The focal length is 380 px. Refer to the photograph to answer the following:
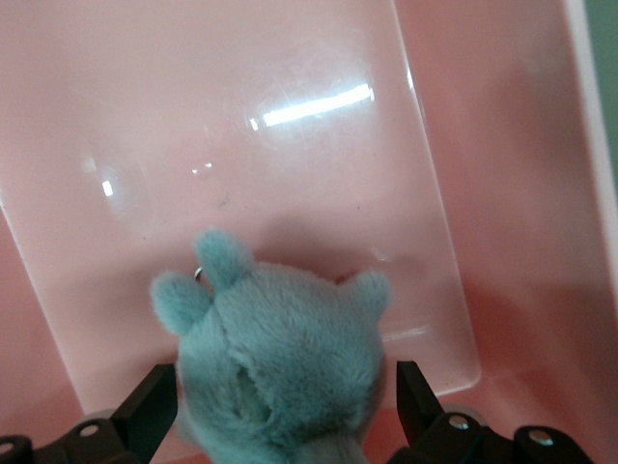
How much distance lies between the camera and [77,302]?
19.8cm

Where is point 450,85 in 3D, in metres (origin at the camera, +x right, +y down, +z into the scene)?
(0.053, -0.056, 0.141)

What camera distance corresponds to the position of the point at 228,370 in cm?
12.9

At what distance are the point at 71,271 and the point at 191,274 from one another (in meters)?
0.064

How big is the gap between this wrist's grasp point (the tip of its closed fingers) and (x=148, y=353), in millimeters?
86

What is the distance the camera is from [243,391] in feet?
0.414

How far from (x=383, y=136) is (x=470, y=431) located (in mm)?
128

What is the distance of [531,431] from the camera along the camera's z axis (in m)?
0.097

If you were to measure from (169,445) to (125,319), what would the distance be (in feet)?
0.251

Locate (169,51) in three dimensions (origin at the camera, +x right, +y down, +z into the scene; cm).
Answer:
(-6.8, -8.7, 17.7)

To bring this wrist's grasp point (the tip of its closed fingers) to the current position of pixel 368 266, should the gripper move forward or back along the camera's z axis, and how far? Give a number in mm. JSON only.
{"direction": "forward", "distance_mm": 26}

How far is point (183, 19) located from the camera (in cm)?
17.4

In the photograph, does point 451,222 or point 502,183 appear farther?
point 451,222

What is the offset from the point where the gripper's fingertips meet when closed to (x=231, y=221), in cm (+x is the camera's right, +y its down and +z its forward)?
(-2.9, -6.6, 2.5)

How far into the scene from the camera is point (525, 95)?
0.102m

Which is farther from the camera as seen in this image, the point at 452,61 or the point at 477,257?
the point at 477,257

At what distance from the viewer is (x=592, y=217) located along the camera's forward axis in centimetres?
9.2

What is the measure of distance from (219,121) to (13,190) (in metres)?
0.114

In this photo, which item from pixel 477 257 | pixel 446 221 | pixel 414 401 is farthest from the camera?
pixel 446 221

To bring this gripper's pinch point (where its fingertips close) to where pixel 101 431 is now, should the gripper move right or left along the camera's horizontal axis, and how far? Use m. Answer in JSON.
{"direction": "left", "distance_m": 0.048}

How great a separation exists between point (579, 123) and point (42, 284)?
240mm

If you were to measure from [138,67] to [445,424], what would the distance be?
19.5 centimetres

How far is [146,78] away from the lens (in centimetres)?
17.9

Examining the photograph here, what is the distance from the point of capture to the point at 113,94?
0.181m

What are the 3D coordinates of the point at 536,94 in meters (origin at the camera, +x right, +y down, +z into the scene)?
(0.060, -0.037, 0.098)

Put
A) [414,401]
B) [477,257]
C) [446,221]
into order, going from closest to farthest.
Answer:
1. [414,401]
2. [477,257]
3. [446,221]
